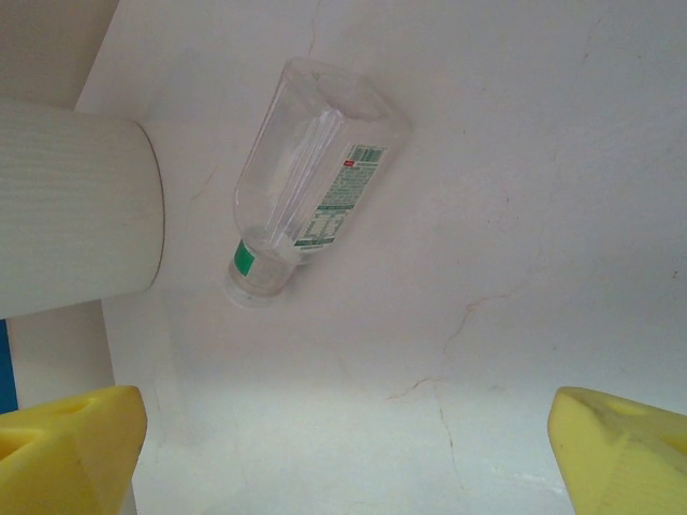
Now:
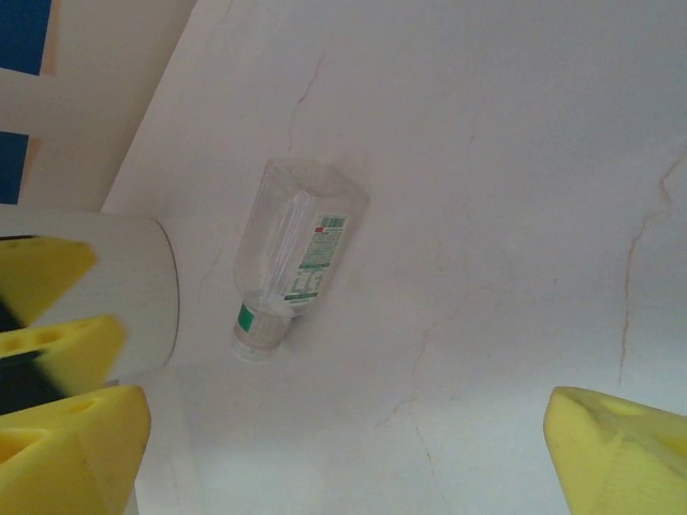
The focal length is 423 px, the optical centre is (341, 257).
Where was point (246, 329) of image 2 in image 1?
[243, 272]
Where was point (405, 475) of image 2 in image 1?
[418, 456]
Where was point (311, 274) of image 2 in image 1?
[331, 217]
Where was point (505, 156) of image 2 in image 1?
[633, 88]
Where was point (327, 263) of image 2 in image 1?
[352, 205]
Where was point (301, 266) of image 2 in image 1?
[320, 207]
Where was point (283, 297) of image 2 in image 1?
[294, 243]
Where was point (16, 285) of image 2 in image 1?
out of view
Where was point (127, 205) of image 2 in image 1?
[106, 101]
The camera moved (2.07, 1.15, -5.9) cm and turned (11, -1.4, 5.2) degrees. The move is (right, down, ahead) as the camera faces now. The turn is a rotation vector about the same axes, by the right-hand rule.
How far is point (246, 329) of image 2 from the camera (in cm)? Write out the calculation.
In image 1: (243, 272)
Lens distortion: small
With the camera's turn undone = (243, 272) rotated by (-11, 1.4, -5.2) degrees = (257, 363)
Shift in y = 363 − 329 = 34 px
Pixels from centre = 363 − 257 = 106 px
Depth = (focal length × move down − pixels from centre × move ahead) ÷ shift = (423 × 1.15 − 106 × (-5.9)) ÷ 34 = (486.45 − (-625.4)) ÷ 34 = 1111.85 ÷ 34 = 32.7 cm
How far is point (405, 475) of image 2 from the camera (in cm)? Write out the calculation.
In image 1: (418, 456)
Lens distortion: small
With the camera's turn undone = (418, 456) rotated by (-11, 1.4, -5.2) degrees = (463, 558)
Shift in y = 558 − 475 = 83 px
Pixels from centre = 558 − 257 = 301 px
Depth = (focal length × move down − pixels from centre × move ahead) ÷ shift = (423 × 1.15 − 301 × (-5.9)) ÷ 83 = (486.45 − (-1775.9)) ÷ 83 = 2262.35 ÷ 83 = 27.3 cm
